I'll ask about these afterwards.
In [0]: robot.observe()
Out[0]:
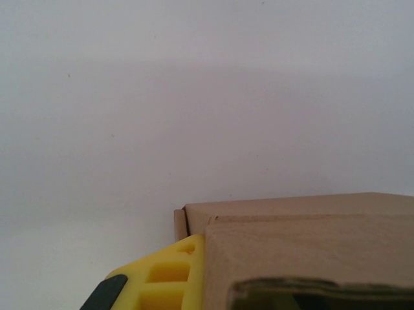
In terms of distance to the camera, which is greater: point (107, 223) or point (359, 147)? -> Point (359, 147).
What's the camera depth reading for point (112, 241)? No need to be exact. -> 17 cm.
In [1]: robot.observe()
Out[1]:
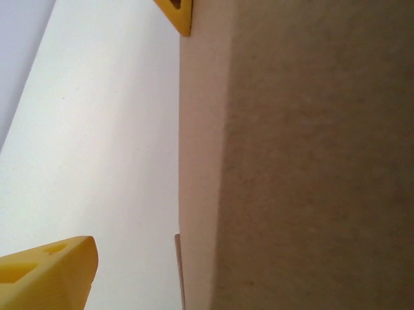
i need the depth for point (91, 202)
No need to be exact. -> 28 cm.
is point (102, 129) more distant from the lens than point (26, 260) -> Yes.
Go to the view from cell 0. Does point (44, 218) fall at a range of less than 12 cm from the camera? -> No.
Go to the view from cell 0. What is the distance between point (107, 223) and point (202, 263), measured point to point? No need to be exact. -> 12 cm.
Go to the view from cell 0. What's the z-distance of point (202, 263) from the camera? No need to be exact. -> 7 cm.
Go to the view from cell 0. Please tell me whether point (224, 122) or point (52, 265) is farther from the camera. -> Point (224, 122).
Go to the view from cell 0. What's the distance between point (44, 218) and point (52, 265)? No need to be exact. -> 3 cm.
